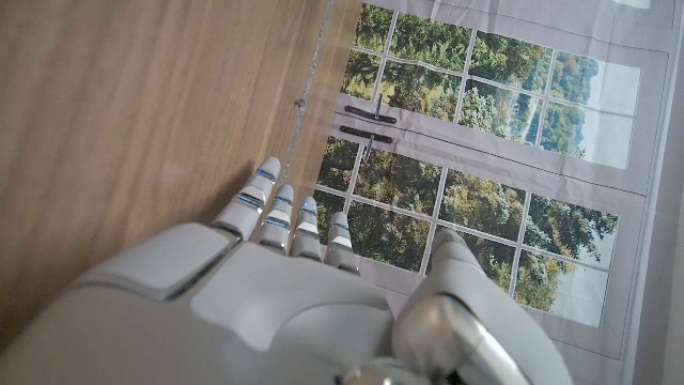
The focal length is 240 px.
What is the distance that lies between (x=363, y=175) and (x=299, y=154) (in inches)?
9.49

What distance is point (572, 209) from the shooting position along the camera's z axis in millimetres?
539

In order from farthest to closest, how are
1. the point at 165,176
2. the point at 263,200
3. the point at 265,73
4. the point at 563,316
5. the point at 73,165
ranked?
1. the point at 563,316
2. the point at 265,73
3. the point at 263,200
4. the point at 165,176
5. the point at 73,165

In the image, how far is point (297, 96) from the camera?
26.1 centimetres

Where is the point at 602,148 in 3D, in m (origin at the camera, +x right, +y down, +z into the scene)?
(0.591, -0.113, 0.549)

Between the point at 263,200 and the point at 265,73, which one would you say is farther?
the point at 265,73

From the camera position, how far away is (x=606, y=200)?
0.538m

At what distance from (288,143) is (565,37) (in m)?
0.735

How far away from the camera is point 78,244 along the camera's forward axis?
0.254 ft

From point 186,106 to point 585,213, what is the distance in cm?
75.1

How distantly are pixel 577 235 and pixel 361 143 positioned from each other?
1.714 ft

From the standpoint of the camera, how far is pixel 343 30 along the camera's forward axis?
1.426 ft

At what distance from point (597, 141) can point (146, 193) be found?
0.814m

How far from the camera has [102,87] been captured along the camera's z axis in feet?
0.241

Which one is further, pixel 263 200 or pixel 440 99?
pixel 440 99

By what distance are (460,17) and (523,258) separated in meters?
0.550

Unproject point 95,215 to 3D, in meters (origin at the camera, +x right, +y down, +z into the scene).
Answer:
(-0.085, 0.005, 0.081)

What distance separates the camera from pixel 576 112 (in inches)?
21.96

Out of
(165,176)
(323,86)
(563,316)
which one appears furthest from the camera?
(563,316)

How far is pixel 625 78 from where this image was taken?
1.841 ft

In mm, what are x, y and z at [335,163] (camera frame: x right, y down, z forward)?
(-26, -81, 549)

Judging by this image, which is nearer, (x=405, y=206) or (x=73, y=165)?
(x=73, y=165)

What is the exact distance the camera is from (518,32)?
57.6cm
